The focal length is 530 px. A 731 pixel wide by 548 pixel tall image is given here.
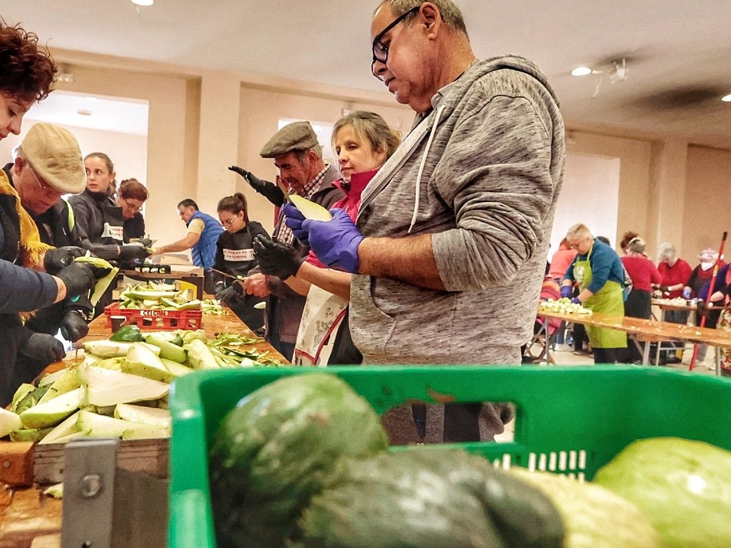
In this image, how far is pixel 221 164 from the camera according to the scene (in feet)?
25.1

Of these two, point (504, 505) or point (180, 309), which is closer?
point (504, 505)

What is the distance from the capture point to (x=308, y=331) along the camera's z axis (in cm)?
199

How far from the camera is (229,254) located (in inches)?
173

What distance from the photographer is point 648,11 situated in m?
5.70

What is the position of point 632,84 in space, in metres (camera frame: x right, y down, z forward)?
(3.70, -2.65, 7.84)

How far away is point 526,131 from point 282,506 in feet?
3.03

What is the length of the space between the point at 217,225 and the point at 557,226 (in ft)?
30.5

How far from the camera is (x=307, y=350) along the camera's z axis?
1972 mm

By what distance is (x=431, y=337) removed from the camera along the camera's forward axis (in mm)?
1181

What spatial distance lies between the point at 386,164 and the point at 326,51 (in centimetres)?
623

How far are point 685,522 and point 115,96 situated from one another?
27.4ft

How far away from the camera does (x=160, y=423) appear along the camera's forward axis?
106 cm

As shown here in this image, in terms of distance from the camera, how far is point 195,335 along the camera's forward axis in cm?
191

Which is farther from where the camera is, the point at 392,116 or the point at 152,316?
the point at 392,116

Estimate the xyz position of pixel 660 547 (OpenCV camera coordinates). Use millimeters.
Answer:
(203, 191, 389)

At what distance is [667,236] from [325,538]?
39.4 ft

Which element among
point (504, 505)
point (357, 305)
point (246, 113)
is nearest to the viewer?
point (504, 505)

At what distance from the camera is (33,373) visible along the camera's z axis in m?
1.83

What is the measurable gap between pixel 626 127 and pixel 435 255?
34.6 ft

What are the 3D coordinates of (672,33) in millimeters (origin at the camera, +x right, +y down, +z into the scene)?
(3346, -2645, 6219)

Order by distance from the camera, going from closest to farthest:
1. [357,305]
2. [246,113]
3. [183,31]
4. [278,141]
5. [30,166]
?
[357,305] < [30,166] < [278,141] < [183,31] < [246,113]

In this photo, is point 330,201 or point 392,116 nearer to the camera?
point 330,201
